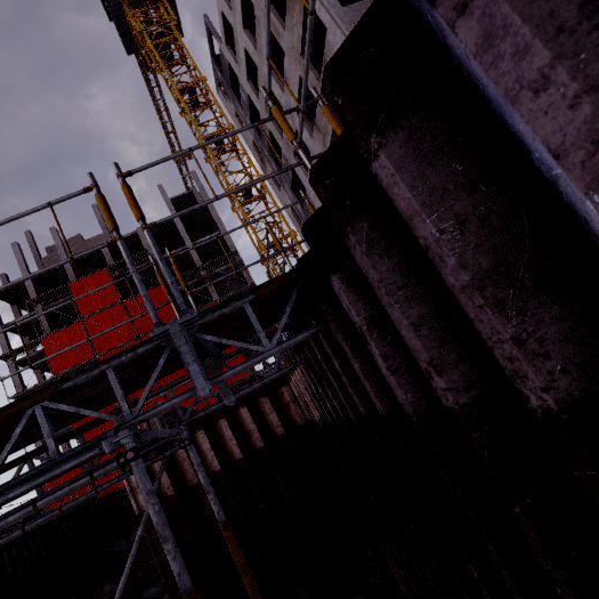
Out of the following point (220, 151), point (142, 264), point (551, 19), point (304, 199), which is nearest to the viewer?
point (551, 19)

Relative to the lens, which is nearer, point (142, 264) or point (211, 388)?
point (211, 388)

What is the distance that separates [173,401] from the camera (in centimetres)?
238

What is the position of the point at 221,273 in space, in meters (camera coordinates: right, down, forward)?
(-8.39, -2.74, 39.58)

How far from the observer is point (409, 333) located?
1.54 metres

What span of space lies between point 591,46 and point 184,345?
234 cm

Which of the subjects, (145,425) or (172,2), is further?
(172,2)

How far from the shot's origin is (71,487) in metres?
2.12

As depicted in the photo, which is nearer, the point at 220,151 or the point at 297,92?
the point at 297,92

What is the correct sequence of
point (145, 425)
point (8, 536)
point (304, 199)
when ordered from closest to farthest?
point (8, 536) < point (304, 199) < point (145, 425)

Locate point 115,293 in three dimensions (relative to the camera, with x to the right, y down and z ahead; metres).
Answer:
(-17.63, -0.47, 34.94)

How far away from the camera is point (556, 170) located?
737 mm

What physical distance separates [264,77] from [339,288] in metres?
29.6

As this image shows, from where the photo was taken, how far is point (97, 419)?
364cm

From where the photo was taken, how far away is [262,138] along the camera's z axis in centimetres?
3335

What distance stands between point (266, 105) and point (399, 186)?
3158 centimetres

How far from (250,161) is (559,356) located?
94.7ft

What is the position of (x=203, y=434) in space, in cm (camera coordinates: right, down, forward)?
(-201, 283, 746)

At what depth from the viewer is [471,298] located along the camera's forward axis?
107 centimetres

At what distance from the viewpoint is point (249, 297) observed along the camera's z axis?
2645 millimetres

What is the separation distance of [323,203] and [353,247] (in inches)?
10.7

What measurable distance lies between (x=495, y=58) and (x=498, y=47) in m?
0.02

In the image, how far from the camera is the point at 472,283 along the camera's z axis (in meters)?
1.04
